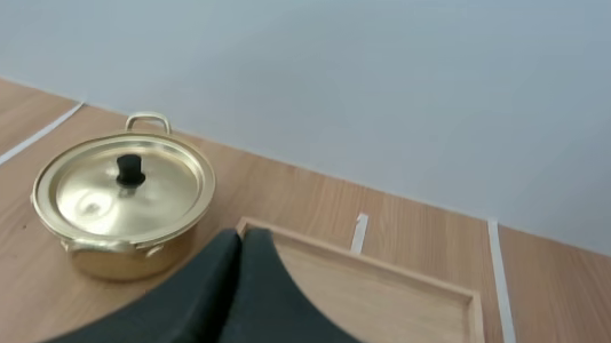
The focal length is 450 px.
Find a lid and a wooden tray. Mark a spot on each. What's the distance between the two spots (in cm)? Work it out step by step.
Lid: at (129, 188), depth ≈ 39.6 cm
Wooden tray: at (422, 319), depth ≈ 40.1 cm
Gap across the image ≈ 29.0 cm
Depth gap = 40.1 − 39.6 = 0.5 cm
Distance = √(gap across the image² + depth gap²) = √(29.0² + 0.5²) = 29.0 cm
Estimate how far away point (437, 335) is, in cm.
39.1
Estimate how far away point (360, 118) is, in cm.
57.1
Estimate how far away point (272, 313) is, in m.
0.070
